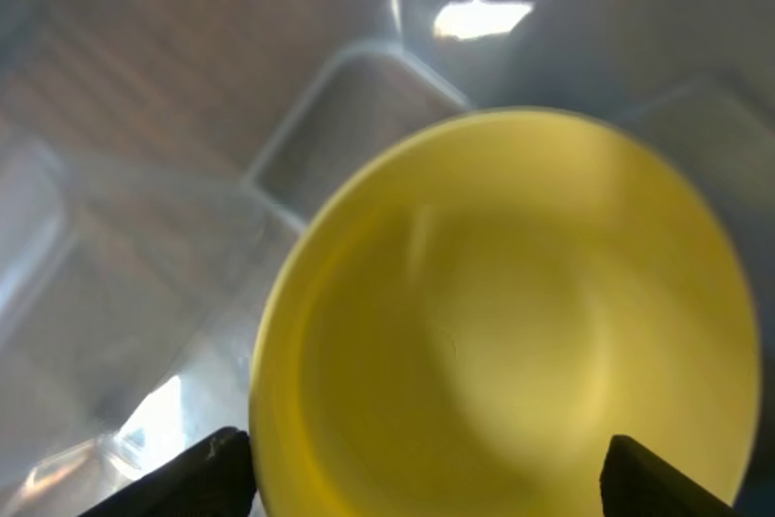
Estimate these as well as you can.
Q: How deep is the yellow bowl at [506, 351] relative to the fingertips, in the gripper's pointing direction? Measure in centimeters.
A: 5.5
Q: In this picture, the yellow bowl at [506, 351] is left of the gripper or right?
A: right
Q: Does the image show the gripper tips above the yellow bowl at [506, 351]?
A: no
